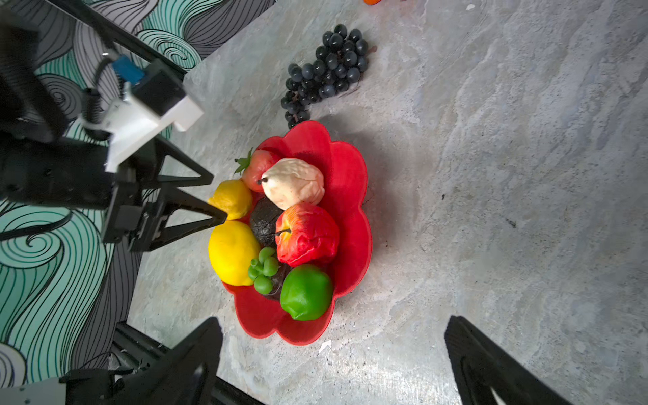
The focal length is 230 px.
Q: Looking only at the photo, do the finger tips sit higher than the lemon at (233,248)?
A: No.
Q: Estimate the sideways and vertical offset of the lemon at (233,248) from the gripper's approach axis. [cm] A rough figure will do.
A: Left 13 centimetres; down 9 centimetres.
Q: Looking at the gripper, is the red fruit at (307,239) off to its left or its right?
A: Left.
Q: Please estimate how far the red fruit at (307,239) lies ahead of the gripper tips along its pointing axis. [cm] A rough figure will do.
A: Around 13 centimetres.
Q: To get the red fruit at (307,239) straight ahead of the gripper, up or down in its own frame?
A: Down.
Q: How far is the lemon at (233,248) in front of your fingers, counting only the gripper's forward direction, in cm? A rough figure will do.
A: Around 17 centimetres.
